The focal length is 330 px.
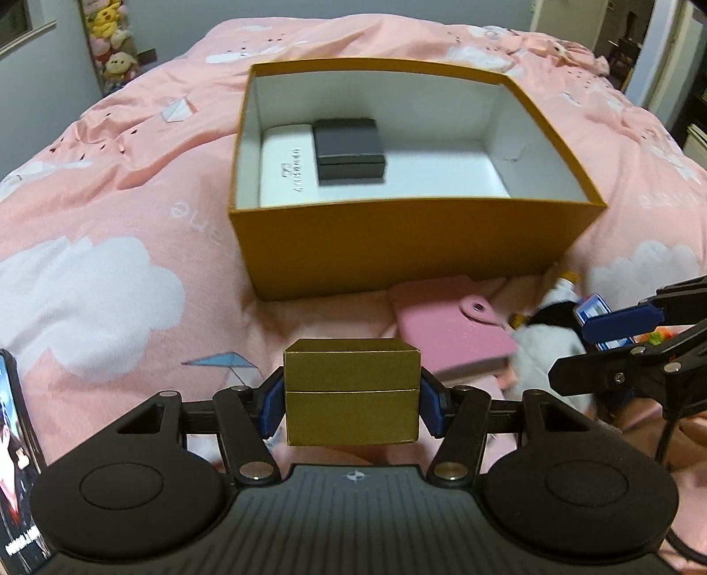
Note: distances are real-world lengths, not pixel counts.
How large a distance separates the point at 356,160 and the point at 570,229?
0.215 m

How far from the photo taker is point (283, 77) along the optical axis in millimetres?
273

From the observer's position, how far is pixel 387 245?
214 millimetres

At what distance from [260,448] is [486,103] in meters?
0.415

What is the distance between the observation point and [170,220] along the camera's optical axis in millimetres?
198

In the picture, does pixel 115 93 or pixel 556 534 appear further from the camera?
pixel 115 93

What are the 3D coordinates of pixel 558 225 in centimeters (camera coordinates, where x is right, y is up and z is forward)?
(16.5, 5.5, 21.9)

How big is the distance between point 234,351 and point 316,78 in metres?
0.272

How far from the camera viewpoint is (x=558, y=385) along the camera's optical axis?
179mm

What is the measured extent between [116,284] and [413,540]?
0.616 ft

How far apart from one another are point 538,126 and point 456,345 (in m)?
0.245

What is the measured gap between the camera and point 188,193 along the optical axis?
0.222 meters

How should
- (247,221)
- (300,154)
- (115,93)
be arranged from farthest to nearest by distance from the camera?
(115,93) > (300,154) > (247,221)

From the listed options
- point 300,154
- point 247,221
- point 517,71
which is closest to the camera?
point 247,221

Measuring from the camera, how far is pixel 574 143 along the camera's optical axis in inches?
11.43

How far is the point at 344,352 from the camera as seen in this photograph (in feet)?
0.396

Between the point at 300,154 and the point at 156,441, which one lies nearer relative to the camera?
the point at 156,441

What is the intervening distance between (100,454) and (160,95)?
568 mm

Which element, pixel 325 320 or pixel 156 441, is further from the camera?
pixel 325 320

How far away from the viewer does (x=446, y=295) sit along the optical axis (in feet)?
0.840

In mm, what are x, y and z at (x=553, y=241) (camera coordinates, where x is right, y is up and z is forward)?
(173, 46, 240)

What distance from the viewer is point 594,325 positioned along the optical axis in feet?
0.509

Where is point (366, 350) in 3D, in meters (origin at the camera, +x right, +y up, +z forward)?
(0.006, -0.021, 0.121)
